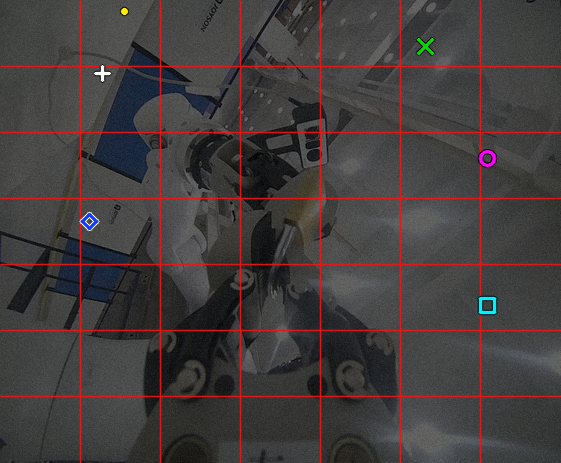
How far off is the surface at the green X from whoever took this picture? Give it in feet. 19.4
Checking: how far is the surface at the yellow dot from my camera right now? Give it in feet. 1.0
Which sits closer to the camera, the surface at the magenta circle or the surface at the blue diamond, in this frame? surface at the blue diamond
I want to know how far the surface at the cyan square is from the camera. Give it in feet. 14.3
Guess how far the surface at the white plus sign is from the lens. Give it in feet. 1.3
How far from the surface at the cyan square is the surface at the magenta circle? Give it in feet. 10.5
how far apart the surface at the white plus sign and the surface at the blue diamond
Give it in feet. 13.4
